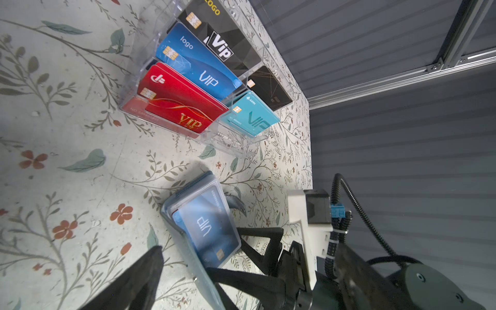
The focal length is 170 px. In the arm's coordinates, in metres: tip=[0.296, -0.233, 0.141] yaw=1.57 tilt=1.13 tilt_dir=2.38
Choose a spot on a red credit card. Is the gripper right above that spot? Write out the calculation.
Red credit card: pixel (179, 101)
Going straight down, the gripper lands at: (133, 234)
Error right in the image ~ 0.009 m
Error up in the image ~ 0.119 m
Image right, in the arm's axes = (cos(yaw), sin(yaw)) = (cos(1.57), sin(1.57)) = (0.001, 1.000)
Image up, in the arm's axes = (-sin(yaw), cos(yaw)) = (-1.000, 0.001)
Move = error right * image right + error up * image up = 0.009 * (0.001, 1.000) + 0.119 * (-1.000, 0.001) = (-0.119, 0.009) m
New position = tip + move = (0.296, -0.233) + (-0.119, 0.009) = (0.177, -0.224) m
Length of the move = sqrt((-0.119)**2 + 0.009**2) = 0.119 m
Lined up (within 0.02 m)? 0.119 >= 0.02, so no
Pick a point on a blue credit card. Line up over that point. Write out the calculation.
Blue credit card: pixel (181, 51)
Going straight down, the gripper lands at: (133, 234)
Error right in the image ~ -0.010 m, ignoring height (the point only appears right of the landing spot because of the viewpoint)
Error up in the image ~ 0.149 m
Image right, in the arm's axes = (cos(yaw), sin(yaw)) = (cos(1.57), sin(1.57)) = (0.001, 1.000)
Image up, in the arm's axes = (-sin(yaw), cos(yaw)) = (-1.000, 0.001)
Move = error right * image right + error up * image up = -0.010 * (0.001, 1.000) + 0.149 * (-1.000, 0.001) = (-0.149, -0.010) m
New position = tip + move = (0.296, -0.233) + (-0.149, -0.010) = (0.147, -0.243) m
Length of the move = sqrt((-0.149)**2 + (-0.010)**2) = 0.149 m
Lined up already (within 0.02 m)? 0.149 >= 0.02, so no
